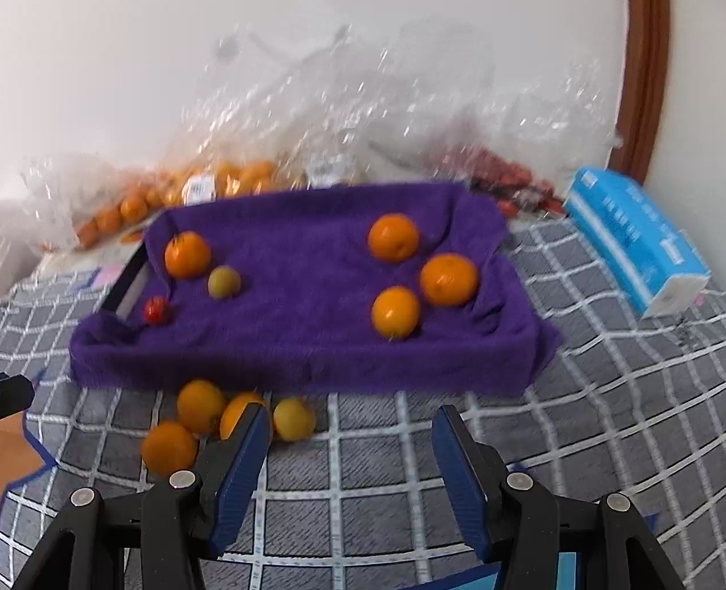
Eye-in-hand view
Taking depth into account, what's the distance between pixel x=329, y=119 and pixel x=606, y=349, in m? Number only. 0.339
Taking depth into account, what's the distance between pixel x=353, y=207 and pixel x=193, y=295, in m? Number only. 0.173
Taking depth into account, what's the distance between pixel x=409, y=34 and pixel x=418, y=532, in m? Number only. 0.512
